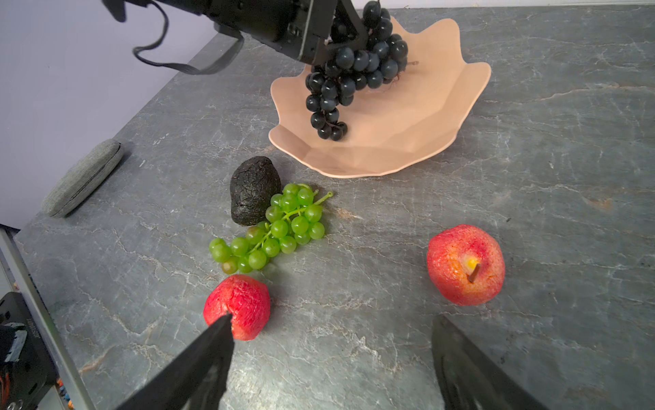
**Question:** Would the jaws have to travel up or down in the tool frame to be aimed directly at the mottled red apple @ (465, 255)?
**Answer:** Down.

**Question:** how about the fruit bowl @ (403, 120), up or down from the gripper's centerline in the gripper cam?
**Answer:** Up.

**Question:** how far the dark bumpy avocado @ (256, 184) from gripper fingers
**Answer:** Approx. 20.2 centimetres.

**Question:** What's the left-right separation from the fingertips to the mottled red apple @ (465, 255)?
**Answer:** 10.4 centimetres right.

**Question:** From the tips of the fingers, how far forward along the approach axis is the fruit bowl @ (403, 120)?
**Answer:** Approx. 25.1 centimetres.

